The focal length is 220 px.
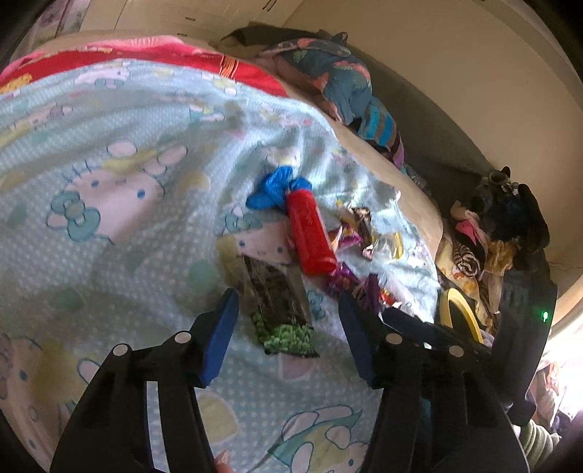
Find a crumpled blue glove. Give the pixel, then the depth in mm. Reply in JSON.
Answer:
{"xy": [276, 189], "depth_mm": 236}

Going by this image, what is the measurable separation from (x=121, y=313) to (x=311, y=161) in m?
0.353

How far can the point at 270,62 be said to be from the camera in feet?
3.721

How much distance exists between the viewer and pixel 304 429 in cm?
10.5

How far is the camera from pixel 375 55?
147.0 cm

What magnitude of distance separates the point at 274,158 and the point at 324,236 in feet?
0.477

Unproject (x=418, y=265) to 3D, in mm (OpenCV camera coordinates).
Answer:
(250, 51, 382)

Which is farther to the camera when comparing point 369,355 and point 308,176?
point 308,176

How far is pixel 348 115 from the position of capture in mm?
961

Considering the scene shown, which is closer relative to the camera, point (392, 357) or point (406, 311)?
point (392, 357)

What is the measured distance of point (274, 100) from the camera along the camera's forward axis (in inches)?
17.79

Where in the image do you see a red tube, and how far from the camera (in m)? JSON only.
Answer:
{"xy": [312, 233], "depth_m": 0.202}

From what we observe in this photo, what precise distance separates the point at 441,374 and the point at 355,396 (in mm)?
88

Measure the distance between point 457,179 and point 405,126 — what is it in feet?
1.850

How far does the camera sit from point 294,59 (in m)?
1.019

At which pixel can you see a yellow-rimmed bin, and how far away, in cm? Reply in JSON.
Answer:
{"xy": [463, 312], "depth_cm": 41.8}

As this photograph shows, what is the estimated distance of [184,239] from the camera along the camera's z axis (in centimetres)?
14.4

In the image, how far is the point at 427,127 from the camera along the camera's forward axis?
1.304 metres

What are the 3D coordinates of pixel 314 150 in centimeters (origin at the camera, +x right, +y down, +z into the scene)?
(4.9, -17.6, 41.6)

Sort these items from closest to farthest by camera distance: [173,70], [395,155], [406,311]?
1. [406,311]
2. [173,70]
3. [395,155]
